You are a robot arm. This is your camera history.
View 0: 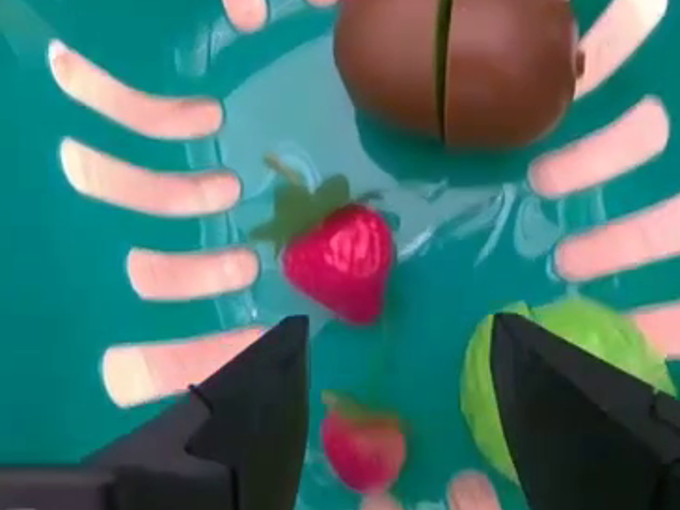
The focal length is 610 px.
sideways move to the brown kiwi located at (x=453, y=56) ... Right 0.015 metres
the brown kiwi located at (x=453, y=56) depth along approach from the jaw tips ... 0.047 metres
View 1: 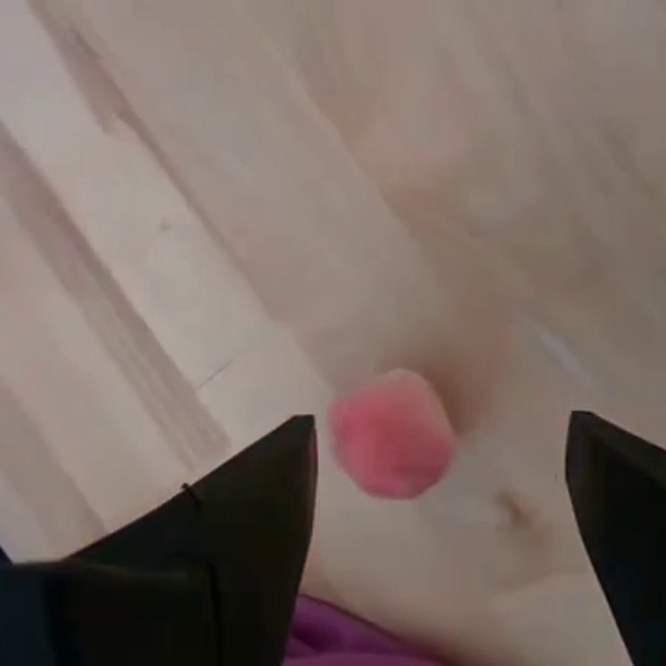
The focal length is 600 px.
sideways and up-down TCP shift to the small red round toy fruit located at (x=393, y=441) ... Left 0.008 metres, down 0.010 metres
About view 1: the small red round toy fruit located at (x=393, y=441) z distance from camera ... 0.128 metres
